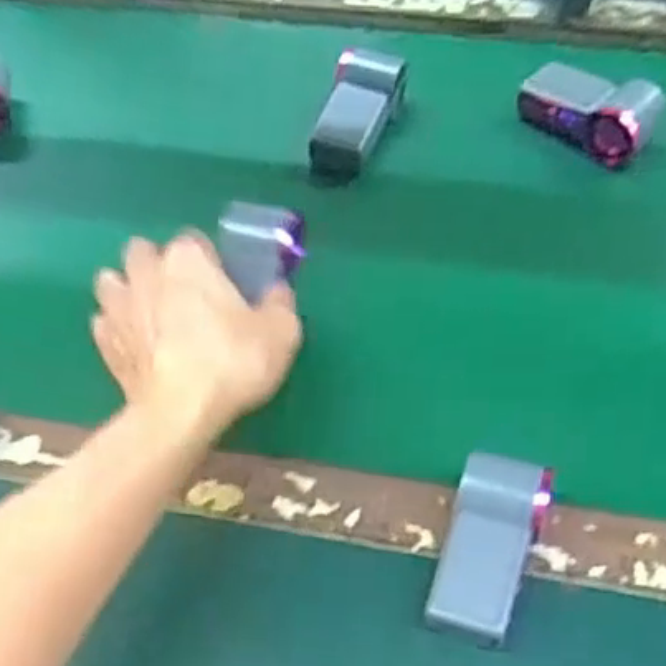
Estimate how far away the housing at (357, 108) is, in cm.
68.4
